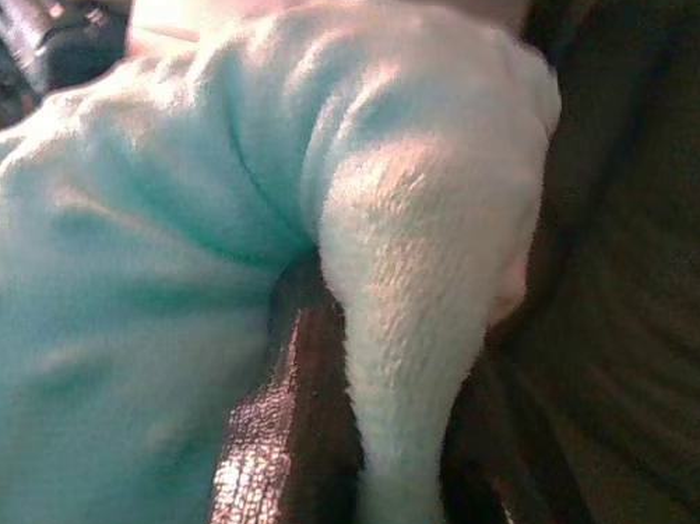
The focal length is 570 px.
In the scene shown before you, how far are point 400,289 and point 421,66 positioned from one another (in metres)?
0.04

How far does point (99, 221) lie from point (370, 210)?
0.05m

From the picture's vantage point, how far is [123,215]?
0.10 metres

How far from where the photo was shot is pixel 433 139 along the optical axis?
0.07m

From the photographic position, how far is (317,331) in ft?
0.22

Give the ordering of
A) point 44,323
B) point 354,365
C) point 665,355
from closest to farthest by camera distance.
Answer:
point 354,365, point 44,323, point 665,355

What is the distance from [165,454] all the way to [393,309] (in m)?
0.04

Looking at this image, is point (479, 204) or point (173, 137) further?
point (173, 137)

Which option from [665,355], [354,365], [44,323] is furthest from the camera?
[665,355]

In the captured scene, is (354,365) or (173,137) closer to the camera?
(354,365)

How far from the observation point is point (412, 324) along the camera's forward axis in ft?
0.20

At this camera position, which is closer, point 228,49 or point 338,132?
point 338,132

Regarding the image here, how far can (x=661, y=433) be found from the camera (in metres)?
0.57

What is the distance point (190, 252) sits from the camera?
97 mm

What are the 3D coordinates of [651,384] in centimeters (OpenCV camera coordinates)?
(30.1, 12.2, 58.4)

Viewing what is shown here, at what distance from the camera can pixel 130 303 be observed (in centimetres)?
8.9

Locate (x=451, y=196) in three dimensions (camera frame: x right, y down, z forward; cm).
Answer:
(1.1, -0.7, 6.4)

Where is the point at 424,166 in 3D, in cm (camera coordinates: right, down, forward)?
(0.9, -1.1, 6.6)

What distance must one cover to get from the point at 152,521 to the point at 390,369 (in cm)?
4.3

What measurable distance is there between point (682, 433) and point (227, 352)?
0.60 meters

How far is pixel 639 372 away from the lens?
0.59 m

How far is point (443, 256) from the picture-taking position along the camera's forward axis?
0.202 feet

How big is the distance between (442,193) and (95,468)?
59 millimetres
